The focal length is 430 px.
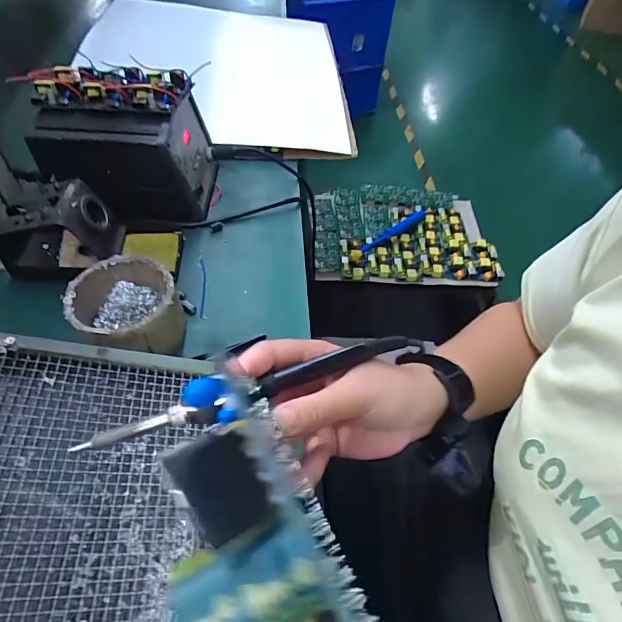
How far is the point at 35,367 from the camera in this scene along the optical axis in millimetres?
290

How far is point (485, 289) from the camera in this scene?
112.2cm

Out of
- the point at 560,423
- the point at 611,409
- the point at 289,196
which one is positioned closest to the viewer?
the point at 611,409

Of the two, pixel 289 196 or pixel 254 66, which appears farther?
pixel 254 66

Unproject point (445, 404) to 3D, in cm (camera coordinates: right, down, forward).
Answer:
(9.6, 6.6, 30.3)

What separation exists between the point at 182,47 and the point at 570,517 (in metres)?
1.149

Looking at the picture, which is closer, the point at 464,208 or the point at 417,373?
the point at 417,373

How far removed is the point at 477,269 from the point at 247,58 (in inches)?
31.55

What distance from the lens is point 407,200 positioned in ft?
4.248

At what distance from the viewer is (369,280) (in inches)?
44.10

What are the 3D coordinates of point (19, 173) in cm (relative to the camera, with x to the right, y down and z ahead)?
(-32.2, -15.3, 47.2)

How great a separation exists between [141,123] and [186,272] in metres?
0.156

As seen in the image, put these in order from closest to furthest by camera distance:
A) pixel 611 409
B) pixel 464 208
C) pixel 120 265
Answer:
pixel 611 409, pixel 120 265, pixel 464 208

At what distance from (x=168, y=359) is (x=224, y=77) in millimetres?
1060

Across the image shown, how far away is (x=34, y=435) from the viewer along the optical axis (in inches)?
10.50

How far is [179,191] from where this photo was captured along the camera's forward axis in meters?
0.481

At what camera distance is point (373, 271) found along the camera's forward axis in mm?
1127

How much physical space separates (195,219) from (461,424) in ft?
1.235

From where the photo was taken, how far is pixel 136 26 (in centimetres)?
91.4

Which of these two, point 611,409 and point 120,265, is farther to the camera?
point 120,265

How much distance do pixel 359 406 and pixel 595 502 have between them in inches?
4.92

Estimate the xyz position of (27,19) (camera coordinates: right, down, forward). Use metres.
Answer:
(-0.730, -0.749, 1.096)

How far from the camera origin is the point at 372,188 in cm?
131.1
